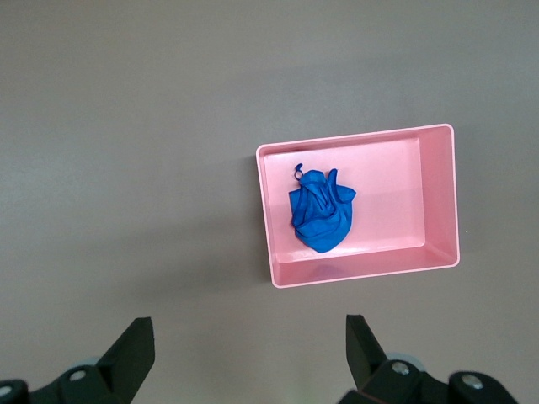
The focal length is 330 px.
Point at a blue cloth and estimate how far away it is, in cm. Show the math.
Position in the image: (322, 215)
Opposite edges: (314, 250), (325, 174)
Apparent span = √((325 − 314)² + (250 − 174)²) = 77 px
Real span ≈ 14.7 cm
Depth = focal length × real span ÷ apparent span = 330 × 14.7 ÷ 77 = 63.0 cm
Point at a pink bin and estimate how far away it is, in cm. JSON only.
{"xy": [362, 273], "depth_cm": 56.9}
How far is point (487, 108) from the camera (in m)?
0.613
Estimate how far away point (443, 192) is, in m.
0.575
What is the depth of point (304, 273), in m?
0.600
